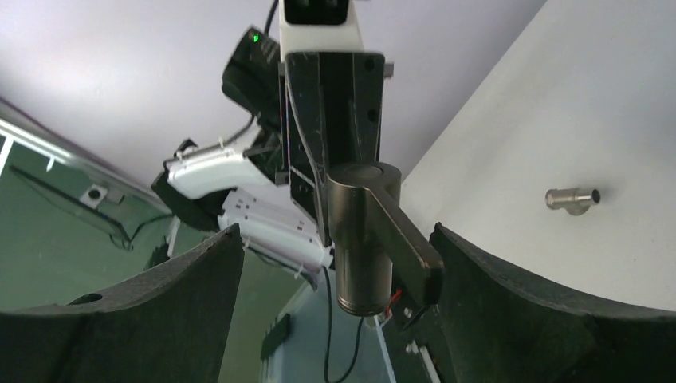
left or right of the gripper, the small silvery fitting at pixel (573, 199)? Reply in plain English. Relative to my fingers, the small silvery fitting at pixel (573, 199) is on my right.
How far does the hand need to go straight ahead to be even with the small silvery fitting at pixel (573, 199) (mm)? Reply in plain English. Along the gripper's pointing direction, the small silvery fitting at pixel (573, 199) lies ahead of the fingertips by 154 mm.
